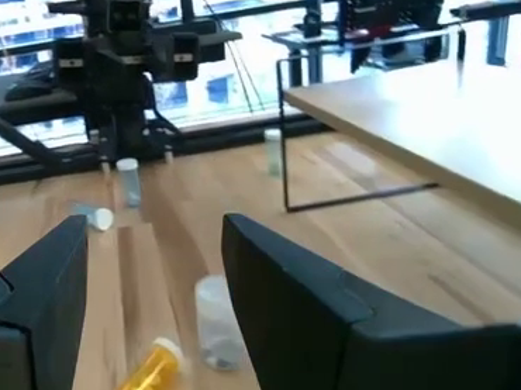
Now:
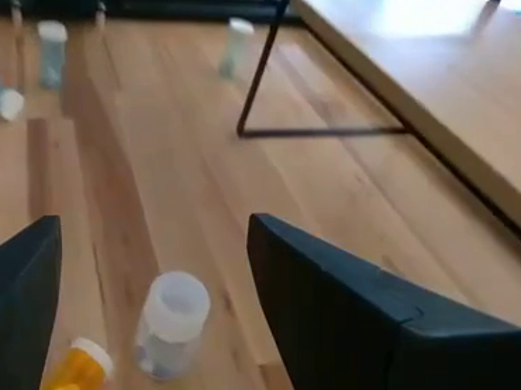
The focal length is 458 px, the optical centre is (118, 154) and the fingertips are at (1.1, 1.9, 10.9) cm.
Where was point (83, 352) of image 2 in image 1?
[162, 346]
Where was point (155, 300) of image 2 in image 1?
[200, 300]
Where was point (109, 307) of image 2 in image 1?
[183, 332]
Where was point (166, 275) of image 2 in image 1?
[206, 280]
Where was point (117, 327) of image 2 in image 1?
[190, 343]
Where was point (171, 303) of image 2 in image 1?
[209, 298]
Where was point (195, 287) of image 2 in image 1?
[221, 287]
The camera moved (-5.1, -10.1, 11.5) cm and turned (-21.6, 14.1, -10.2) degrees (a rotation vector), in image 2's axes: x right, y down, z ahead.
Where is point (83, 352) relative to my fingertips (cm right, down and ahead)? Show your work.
In image 1: (162, 346)
Lens distortion: small
Without the rotation = (162, 346) rotated by (21.6, -14.1, 10.2) degrees = (31, 159)
Parallax in y = 159 - 352 = -193 px
Pixels from centre = 159 - 154 = 5 px
Depth = (focal length * move down - pixels from centre * move ahead) / parallax = (458 * (-10.1) - 5 * 11.5) / (-193) = (-4625.8 - 57.5) / (-193) = -4683.3 / (-193) = 24.3 cm
Right of the camera = (x - centre x) * depth / focal length = (83 - 118) * 24.3 / 458 = -1.9 cm
Down from the camera = (y - centre y) * depth / focal length = (352 - 154) * 24.3 / 458 = 10.5 cm
From the fingertips = (right, down, depth) - fingertips = (-1.9, 10.5, 24.3) - (1.1, 1.9, 10.9) = (-3.0, 8.6, 13.4) cm
Between the fingers? no
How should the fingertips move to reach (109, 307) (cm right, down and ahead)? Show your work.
In image 1: (183, 332)
Lens distortion: small
Without the rotation = (183, 332) rotated by (21.6, -14.1, 10.2) degrees = (53, 149)
Parallax in y = 149 - 307 = -158 px
Pixels from centre = 149 - 154 = -5 px
Depth = (focal length * move down - pixels from centre * move ahead) / parallax = (458 * (-10.1) - (-5) * 11.5) / (-158) = (-4625.8 - (-57.5)) / (-158) = -4568.3 / (-158) = 28.9 cm
Right of the camera = (x - centre x) * depth / focal length = (109 - 118) * 28.9 / 458 = -0.6 cm
Down from the camera = (y - centre y) * depth / focal length = (307 - 154) * 28.9 / 458 = 9.7 cm
From the fingertips = (right, down, depth) - fingertips = (-0.6, 9.7, 28.9) - (1.1, 1.9, 10.9) = (-1.7, 7.8, 18.0) cm
Between the fingers? no
